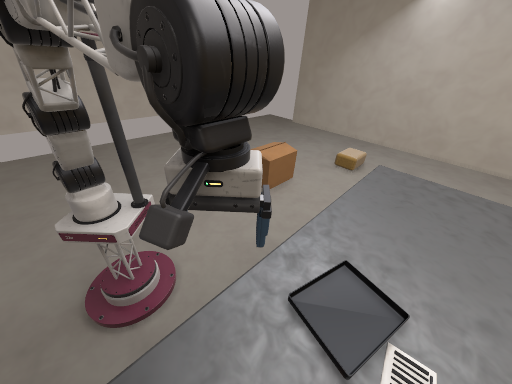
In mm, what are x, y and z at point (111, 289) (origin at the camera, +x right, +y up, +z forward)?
(-903, -609, 1279)

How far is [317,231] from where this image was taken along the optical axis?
0.796 meters

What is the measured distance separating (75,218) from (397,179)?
1759 millimetres

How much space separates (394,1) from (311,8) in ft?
5.444

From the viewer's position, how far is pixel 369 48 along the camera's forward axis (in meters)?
3.969

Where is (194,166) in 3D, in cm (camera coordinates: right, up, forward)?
(-5.3, 2.2, 17.6)

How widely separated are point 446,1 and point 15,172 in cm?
664.2

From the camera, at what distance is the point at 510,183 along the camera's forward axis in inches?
124.87

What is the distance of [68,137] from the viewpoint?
2.466ft

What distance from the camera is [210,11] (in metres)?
0.118

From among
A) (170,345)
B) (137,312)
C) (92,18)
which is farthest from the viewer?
(137,312)

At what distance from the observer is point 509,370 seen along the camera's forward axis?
1.483ft

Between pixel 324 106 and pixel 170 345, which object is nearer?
pixel 170 345

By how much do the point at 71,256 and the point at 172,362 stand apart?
70.98 inches

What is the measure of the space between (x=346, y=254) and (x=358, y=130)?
469.4cm

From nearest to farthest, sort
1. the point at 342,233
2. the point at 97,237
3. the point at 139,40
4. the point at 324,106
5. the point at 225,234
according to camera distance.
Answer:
the point at 139,40 → the point at 342,233 → the point at 97,237 → the point at 225,234 → the point at 324,106

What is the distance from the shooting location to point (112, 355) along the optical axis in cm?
112.9

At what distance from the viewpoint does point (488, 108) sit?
10.448 feet

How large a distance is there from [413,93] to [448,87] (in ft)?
1.547

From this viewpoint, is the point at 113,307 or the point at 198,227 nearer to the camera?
the point at 113,307

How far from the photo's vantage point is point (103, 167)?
295.2cm

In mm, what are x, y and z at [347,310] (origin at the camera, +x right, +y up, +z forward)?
(242, -313, 541)

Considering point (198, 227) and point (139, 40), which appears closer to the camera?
point (139, 40)
